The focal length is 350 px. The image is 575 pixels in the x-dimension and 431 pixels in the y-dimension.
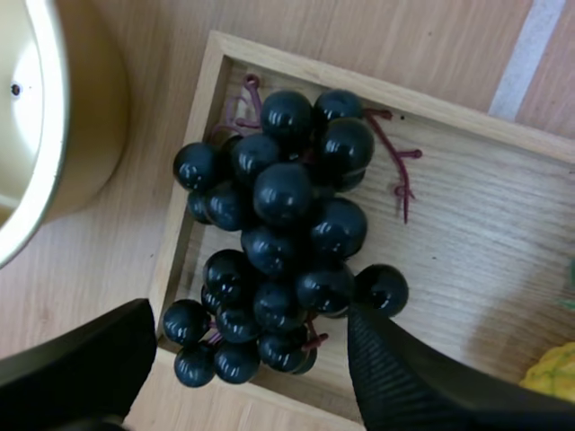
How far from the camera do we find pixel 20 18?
0.574ft

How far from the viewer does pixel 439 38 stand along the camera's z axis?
0.502ft

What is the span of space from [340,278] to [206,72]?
10.3 centimetres

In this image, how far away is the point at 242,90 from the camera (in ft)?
0.529

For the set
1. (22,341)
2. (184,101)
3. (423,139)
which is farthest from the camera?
(22,341)

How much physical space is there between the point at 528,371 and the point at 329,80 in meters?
0.154

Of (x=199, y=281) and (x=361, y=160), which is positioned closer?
(x=361, y=160)

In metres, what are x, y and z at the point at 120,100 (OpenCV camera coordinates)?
(-0.081, -0.057, 0.165)

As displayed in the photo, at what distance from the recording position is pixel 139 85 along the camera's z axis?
0.586 ft

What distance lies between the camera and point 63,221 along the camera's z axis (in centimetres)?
20.2

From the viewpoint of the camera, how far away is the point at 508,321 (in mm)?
165

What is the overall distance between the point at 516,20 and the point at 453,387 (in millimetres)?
159

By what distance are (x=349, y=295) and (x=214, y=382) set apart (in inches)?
5.18

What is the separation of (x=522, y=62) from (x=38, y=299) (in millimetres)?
292

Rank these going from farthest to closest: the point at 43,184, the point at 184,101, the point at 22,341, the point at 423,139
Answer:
the point at 22,341 > the point at 184,101 > the point at 423,139 > the point at 43,184

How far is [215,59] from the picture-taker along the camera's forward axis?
147mm

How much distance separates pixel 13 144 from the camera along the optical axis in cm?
19.2

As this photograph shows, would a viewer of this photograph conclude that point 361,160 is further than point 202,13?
No

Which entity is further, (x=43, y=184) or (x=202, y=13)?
(x=202, y=13)

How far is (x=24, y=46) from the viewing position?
178mm

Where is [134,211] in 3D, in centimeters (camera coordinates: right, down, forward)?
(-8.7, -0.4, 19.4)

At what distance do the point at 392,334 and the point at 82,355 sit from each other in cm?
7.3

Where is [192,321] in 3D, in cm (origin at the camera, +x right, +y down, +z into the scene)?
(-4.4, 4.7, 15.9)
